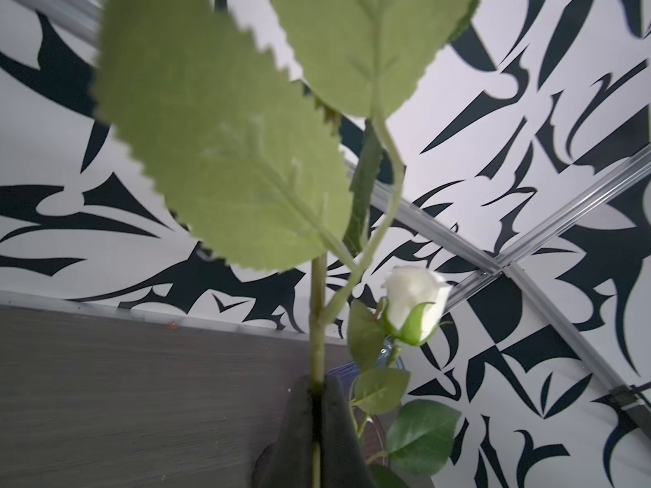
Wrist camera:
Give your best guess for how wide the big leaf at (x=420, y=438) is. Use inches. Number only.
1.9

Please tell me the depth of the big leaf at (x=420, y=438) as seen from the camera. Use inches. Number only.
8.6

